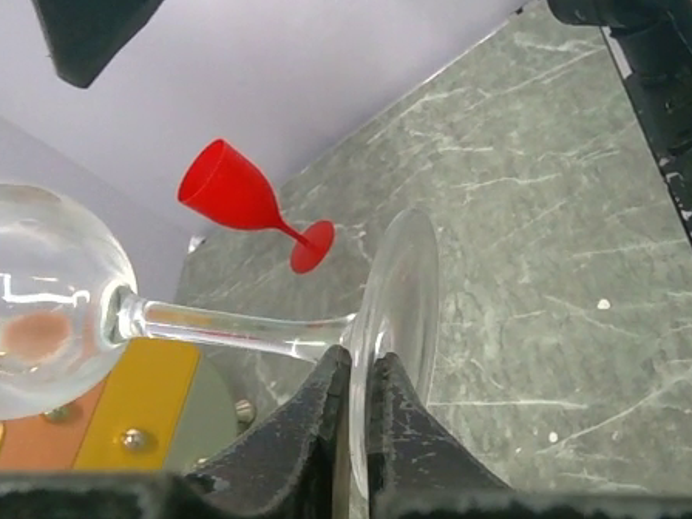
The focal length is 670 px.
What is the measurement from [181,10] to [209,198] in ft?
0.90

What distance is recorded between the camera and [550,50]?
69.1cm

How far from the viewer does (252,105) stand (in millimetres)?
942

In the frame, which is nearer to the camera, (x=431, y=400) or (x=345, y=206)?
(x=431, y=400)

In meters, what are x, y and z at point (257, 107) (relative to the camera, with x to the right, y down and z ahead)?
(-0.121, -0.210, 0.944)

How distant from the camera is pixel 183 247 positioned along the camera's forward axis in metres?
1.11

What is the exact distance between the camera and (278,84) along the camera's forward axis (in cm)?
91.6

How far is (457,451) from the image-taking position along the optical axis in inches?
3.54

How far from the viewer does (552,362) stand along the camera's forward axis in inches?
19.34

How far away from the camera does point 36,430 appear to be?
562 millimetres

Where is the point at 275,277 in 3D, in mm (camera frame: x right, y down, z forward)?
(-87, 23, 855)

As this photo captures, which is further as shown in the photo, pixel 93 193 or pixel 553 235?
pixel 93 193

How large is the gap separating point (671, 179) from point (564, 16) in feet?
0.50

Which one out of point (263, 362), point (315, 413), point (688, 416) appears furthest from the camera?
point (263, 362)

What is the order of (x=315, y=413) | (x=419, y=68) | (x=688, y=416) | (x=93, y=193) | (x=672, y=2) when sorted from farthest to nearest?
(x=93, y=193) > (x=419, y=68) > (x=672, y=2) > (x=688, y=416) > (x=315, y=413)

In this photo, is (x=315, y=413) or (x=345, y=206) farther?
(x=345, y=206)

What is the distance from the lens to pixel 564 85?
25.42 inches

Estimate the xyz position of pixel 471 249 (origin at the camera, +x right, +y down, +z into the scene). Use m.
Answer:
(0.119, -0.009, 0.620)

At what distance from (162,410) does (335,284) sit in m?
0.23

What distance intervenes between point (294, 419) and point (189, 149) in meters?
0.94

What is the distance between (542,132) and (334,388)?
56.9cm

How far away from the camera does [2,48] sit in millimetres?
887

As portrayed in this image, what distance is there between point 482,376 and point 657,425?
15.4 cm
